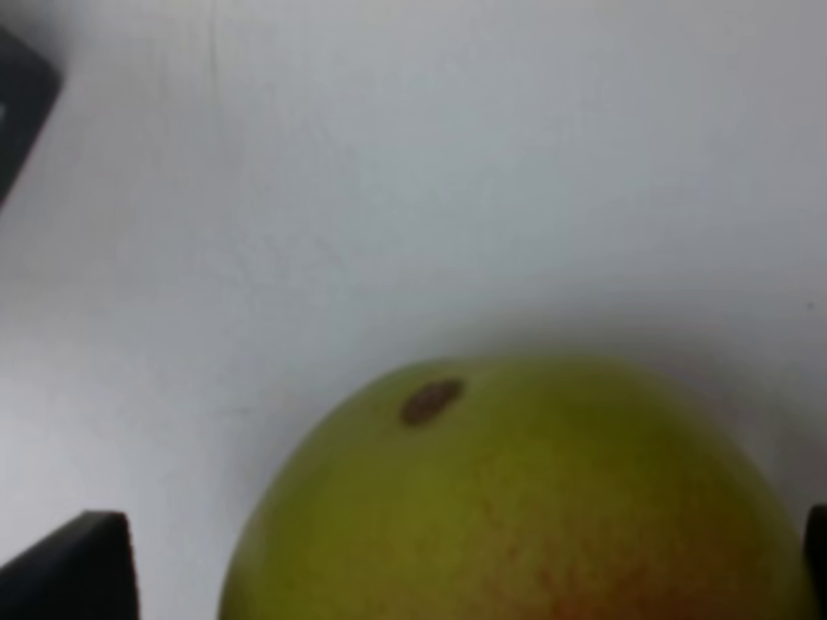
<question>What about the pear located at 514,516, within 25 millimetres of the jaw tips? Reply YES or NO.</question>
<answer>NO</answer>
